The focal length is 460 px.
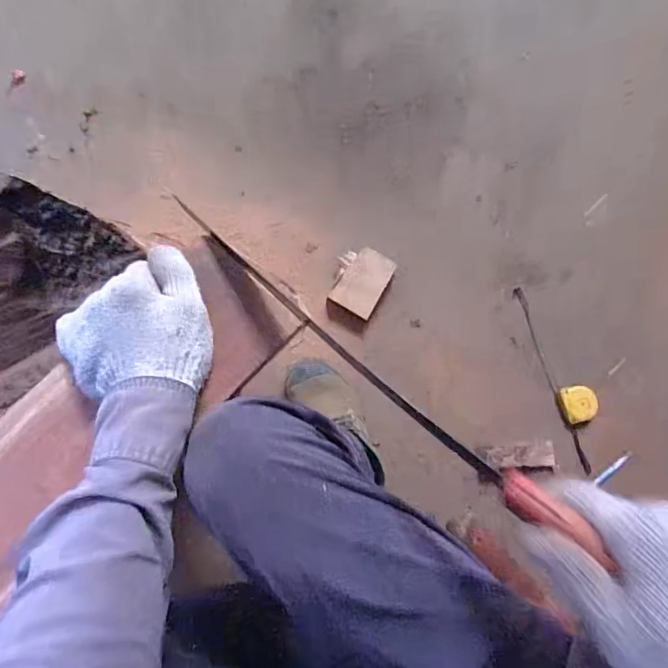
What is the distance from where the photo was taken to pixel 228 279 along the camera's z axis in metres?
0.407

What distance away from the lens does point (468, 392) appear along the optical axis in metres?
0.850

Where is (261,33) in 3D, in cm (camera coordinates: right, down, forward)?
(-14.0, -57.5, 88.9)

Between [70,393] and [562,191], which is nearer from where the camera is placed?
[70,393]

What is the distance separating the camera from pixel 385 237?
82.9 cm

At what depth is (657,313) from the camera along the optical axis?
33.68 inches

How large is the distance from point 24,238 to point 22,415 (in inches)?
6.80

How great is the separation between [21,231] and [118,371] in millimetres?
202

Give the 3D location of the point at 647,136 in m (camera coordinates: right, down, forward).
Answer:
(0.571, -0.361, 0.847)

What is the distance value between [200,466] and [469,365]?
0.617m

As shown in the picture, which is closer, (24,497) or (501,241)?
(24,497)

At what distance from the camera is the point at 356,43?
0.898 metres

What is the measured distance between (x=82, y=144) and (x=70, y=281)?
0.477 metres

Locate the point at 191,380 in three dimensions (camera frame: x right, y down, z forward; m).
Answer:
(-0.112, 0.037, 0.364)

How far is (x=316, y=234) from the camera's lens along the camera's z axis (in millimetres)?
835

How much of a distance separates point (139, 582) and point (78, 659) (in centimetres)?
5.0

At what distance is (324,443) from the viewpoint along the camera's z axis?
0.371 meters

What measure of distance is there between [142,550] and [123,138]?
0.797 metres

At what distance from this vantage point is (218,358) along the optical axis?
1.321 feet

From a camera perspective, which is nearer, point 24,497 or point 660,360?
point 24,497

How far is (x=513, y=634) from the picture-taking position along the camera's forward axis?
0.337 m
